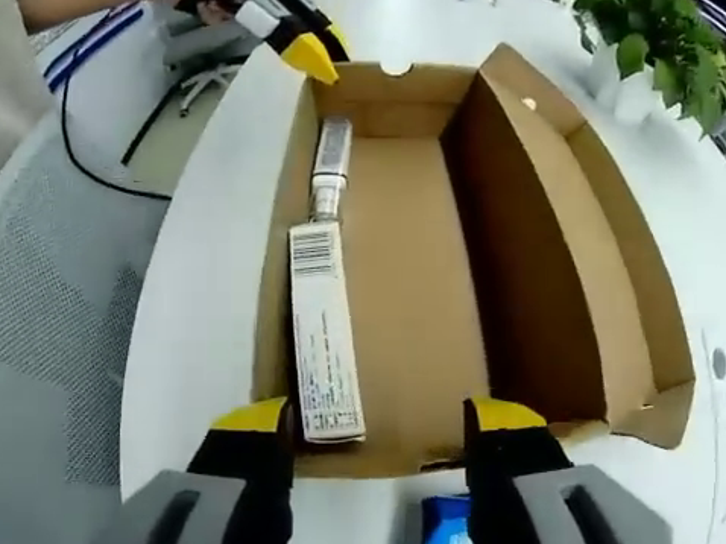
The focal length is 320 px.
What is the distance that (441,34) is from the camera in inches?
19.01

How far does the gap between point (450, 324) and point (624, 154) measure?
395mm

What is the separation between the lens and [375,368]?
0.20 metres

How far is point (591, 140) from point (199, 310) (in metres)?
0.42

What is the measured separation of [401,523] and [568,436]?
0.12 m

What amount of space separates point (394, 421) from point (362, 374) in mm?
37

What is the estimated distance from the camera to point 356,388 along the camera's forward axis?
0.456 ft

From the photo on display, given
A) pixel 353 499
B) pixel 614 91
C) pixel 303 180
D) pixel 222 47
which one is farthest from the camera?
pixel 222 47

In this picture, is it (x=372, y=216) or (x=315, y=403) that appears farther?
(x=372, y=216)

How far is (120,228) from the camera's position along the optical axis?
0.775 ft

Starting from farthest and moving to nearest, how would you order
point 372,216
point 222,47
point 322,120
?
point 222,47 → point 322,120 → point 372,216

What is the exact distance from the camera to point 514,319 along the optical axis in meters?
0.19

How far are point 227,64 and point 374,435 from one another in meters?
2.42

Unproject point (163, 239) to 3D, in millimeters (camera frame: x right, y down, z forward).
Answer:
(-187, -29, 256)

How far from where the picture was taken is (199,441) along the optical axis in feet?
0.58

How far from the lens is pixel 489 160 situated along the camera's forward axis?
0.23 metres

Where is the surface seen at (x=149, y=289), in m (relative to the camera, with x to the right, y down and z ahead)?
(-0.185, 0.016, 0.233)

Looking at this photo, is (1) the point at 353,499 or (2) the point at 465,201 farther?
(2) the point at 465,201

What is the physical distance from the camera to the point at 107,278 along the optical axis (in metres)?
0.22

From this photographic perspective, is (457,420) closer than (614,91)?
Yes

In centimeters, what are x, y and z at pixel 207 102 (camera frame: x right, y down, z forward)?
(-101.4, -107.3, 167.0)

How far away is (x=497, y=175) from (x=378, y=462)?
20.8 cm

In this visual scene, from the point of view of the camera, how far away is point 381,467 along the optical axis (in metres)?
0.11
